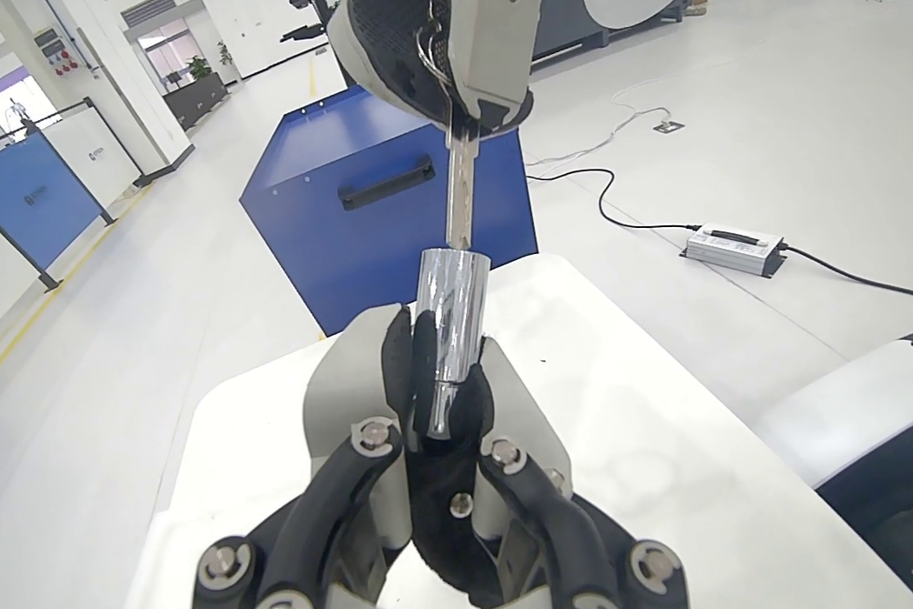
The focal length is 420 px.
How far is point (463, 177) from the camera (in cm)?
11.7
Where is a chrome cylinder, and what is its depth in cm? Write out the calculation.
Pixel: (453, 275)
Opposite edges: (435, 438), (456, 250)
Size in the image = √((456 - 435)² + (438 - 250)²) = 189 px
Real size ≈ 5.1 cm
Distance = focal length × real size / size in the image = 420 × 5.1 / 189 = 11.3 cm
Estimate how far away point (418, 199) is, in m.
0.617
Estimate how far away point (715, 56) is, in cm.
276.1
